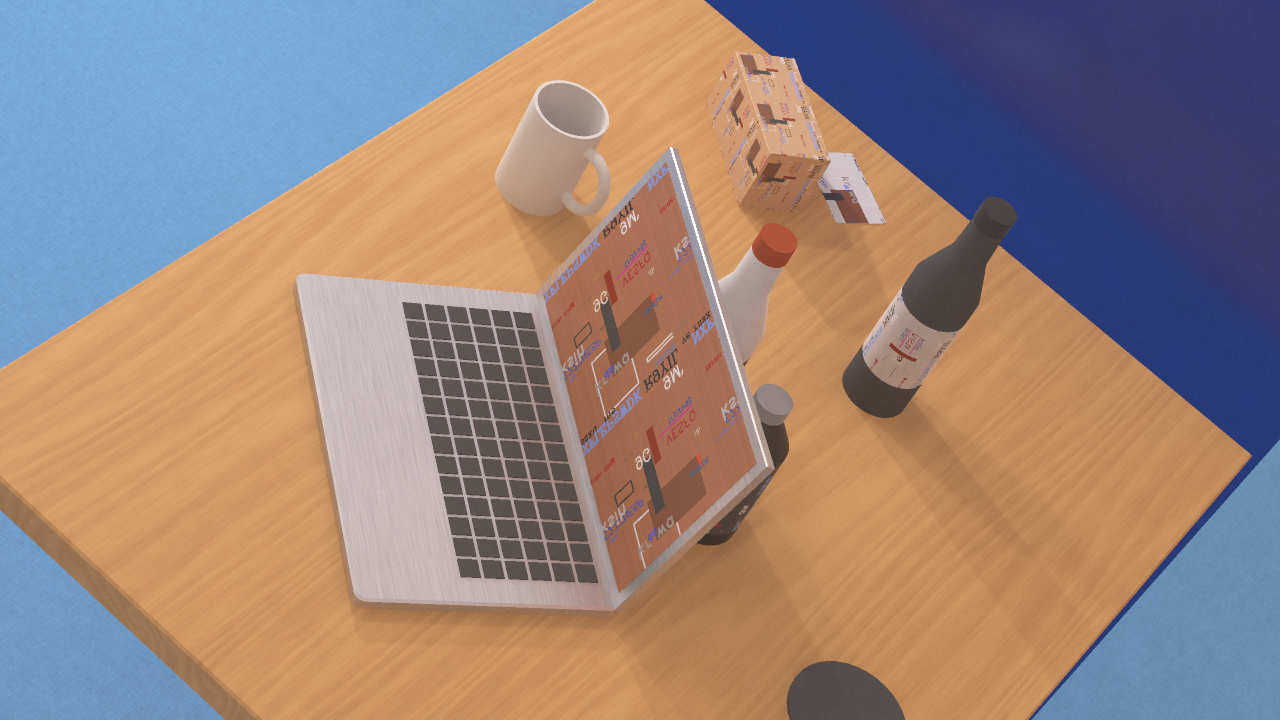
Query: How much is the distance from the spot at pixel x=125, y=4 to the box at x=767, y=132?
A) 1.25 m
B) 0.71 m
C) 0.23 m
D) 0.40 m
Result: A
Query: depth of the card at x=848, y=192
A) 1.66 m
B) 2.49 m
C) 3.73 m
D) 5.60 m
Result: B
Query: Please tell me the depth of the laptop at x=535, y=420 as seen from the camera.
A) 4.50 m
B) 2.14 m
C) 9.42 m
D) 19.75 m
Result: B
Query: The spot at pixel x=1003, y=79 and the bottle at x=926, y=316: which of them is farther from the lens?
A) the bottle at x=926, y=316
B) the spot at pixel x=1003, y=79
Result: B
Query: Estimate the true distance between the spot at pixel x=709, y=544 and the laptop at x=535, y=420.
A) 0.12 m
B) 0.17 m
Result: B
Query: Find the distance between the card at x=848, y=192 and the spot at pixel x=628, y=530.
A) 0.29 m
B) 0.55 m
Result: B
